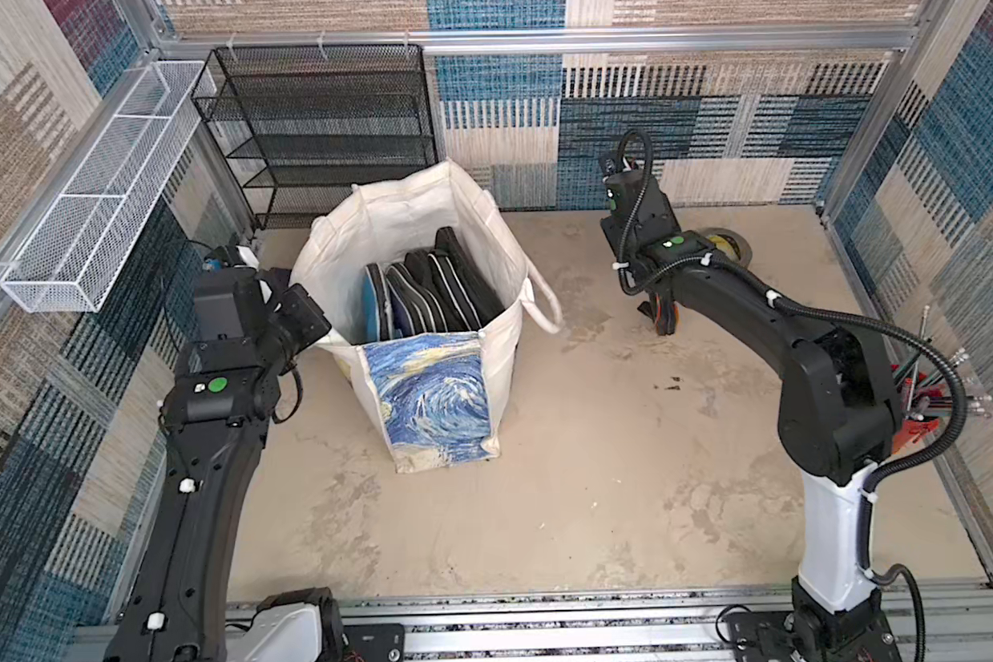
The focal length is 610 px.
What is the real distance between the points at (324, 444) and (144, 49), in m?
0.665
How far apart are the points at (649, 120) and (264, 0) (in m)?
0.667
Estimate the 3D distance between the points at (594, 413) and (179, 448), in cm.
61.0
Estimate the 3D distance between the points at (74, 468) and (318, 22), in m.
0.710
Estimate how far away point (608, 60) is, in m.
1.014
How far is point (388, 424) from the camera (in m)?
0.806
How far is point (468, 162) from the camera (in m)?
1.173
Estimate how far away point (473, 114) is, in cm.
109.8
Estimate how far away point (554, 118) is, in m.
1.104
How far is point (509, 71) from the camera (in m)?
1.027
